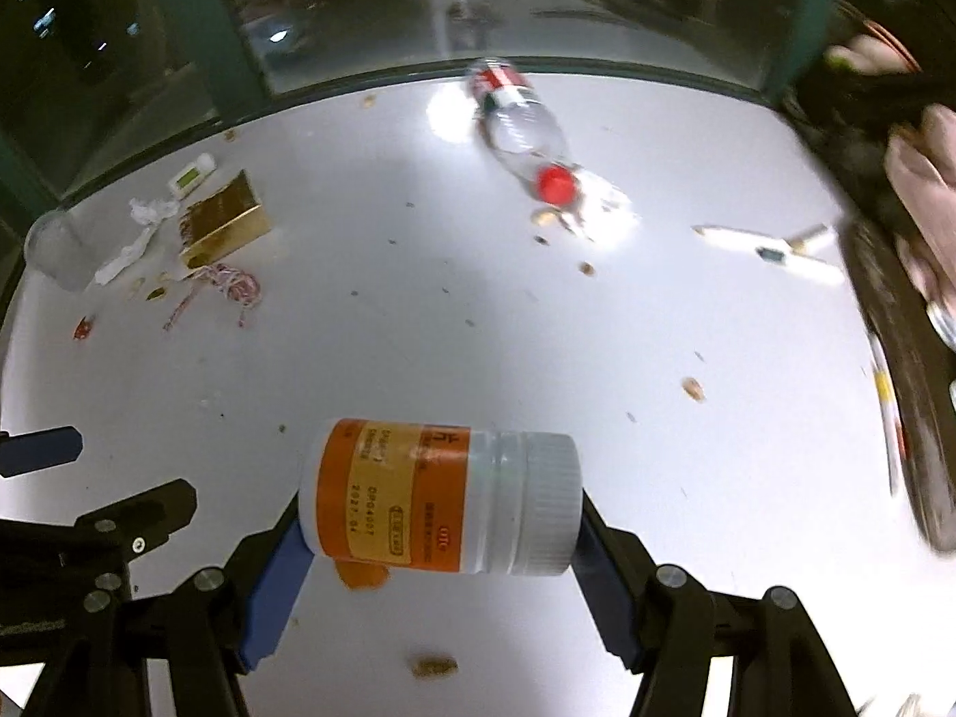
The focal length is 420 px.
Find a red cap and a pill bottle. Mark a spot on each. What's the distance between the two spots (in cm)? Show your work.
Red cap: at (557, 185), depth ≈ 28.8 cm
Pill bottle: at (416, 496), depth ≈ 9.4 cm
Gap across the image ≈ 21.0 cm
Depth gap = 28.8 - 9.4 = 19.4 cm
Distance = √(gap across the image² + depth gap²) = √(21.0² + 19.4²) = 28.6 cm
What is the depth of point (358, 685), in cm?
21.0
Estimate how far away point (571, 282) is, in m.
0.296
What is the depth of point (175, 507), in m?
0.120
